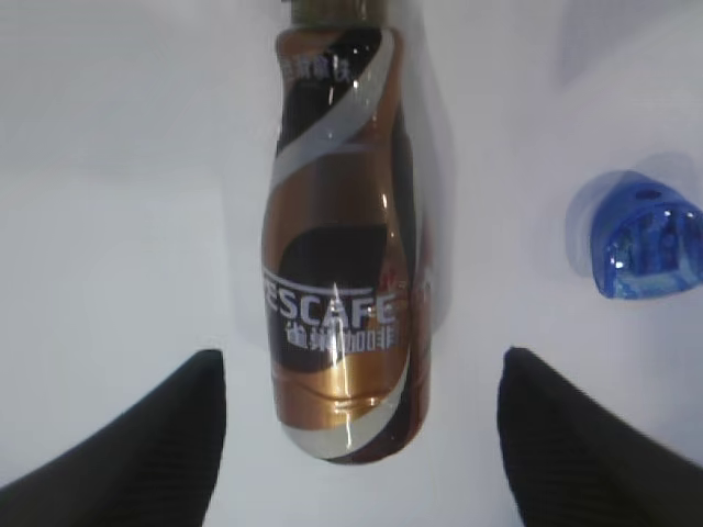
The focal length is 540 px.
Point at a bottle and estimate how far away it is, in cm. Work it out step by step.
Location: (345, 247)
Endpoints: (264, 232), (425, 232)
Apparent span = 425 - 264 = 161 px
Physical span ~ 5.0 cm
Depth = focal length * physical span / apparent span = 540 * 5.0 / 161 = 16.8 cm
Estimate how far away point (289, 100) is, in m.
0.156
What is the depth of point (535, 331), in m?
0.225
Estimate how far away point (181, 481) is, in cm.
9.3
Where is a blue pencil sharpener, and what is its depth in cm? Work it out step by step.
Location: (648, 231)
Endpoints: (646, 177), (646, 298)
Apparent span = 298 - 177 = 121 px
Physical span ~ 4.3 cm
Depth = focal length * physical span / apparent span = 540 * 4.3 / 121 = 19.2 cm
